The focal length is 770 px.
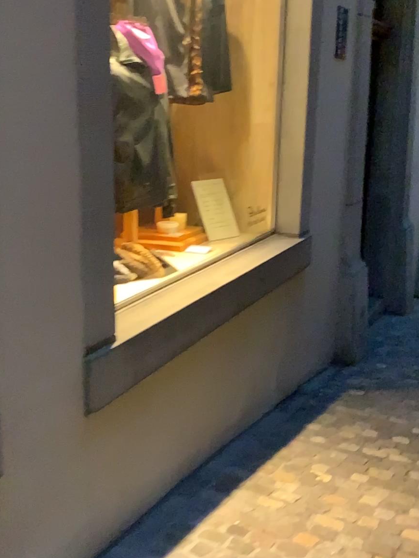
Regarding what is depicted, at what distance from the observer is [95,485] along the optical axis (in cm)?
242

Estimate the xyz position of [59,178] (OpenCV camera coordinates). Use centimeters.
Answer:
(-40, -27, 204)

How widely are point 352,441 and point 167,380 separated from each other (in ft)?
4.26

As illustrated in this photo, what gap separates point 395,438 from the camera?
12.6 feet

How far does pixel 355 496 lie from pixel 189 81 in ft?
6.74

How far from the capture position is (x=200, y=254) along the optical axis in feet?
11.8

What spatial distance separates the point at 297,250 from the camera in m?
4.19

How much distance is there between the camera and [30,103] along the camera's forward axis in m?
1.89

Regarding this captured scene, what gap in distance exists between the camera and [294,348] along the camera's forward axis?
14.5 ft

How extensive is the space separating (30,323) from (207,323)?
1.17 metres

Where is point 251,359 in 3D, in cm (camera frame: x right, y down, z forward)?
(20, 39, 373)

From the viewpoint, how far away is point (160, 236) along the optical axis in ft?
12.3

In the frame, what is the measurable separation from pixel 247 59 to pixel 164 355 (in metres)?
2.08

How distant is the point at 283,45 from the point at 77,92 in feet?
7.21

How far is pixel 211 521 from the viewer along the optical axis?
2.74 metres

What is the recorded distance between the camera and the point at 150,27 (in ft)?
12.0

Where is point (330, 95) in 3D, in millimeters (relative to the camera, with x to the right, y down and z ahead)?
(679, -1032, 4388)
